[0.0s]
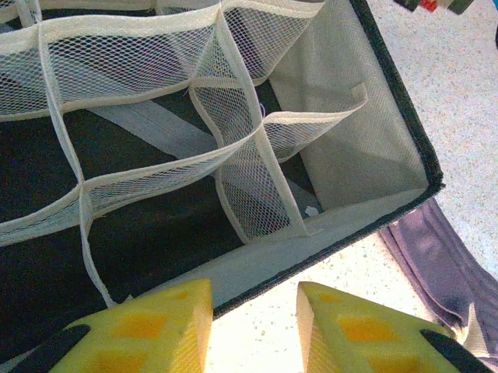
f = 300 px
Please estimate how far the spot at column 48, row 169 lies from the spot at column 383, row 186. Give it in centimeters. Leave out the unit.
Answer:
19.6
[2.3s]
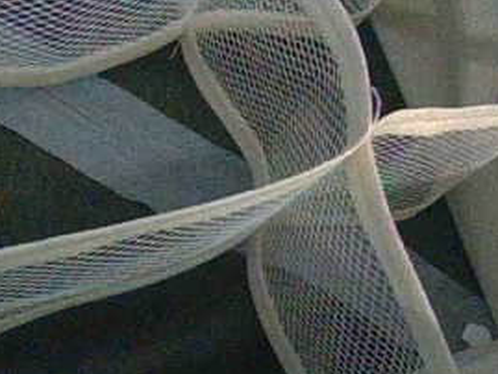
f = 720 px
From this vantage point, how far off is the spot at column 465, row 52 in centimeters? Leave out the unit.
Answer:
20.7
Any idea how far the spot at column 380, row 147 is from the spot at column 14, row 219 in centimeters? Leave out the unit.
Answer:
10.1
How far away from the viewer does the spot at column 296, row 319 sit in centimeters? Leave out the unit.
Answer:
18.3
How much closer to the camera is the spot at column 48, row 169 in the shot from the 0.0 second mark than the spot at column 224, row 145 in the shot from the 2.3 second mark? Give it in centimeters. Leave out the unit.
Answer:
4.7
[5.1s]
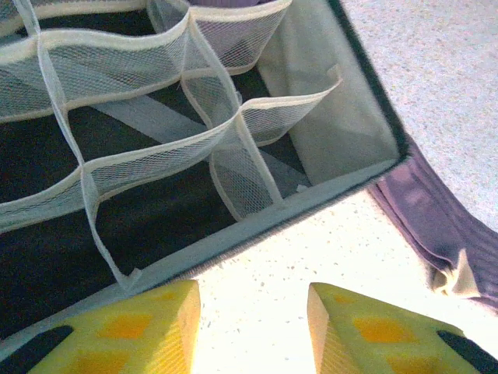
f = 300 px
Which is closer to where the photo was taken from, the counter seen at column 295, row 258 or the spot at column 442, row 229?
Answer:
counter seen at column 295, row 258
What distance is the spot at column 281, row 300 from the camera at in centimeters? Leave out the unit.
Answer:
23.5
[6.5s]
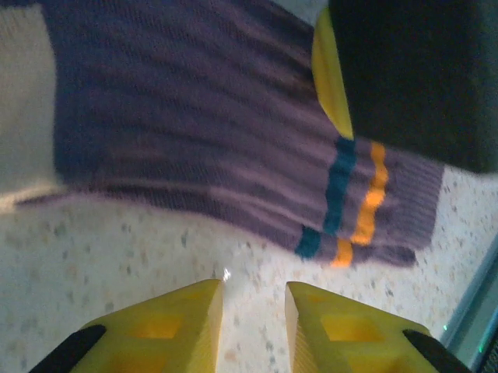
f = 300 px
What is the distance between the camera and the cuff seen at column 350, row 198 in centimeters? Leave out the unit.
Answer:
12.6
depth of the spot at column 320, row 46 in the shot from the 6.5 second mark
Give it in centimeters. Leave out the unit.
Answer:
8.4
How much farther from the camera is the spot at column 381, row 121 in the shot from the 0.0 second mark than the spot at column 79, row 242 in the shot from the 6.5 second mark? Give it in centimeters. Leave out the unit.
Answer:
7.7
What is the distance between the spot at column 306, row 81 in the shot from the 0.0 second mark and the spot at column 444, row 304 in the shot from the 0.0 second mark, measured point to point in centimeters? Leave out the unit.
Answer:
23.4
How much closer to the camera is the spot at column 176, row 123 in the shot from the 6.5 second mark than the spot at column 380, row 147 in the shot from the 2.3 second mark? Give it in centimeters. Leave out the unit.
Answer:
6.4
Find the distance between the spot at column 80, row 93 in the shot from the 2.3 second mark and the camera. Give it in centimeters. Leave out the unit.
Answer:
21.0
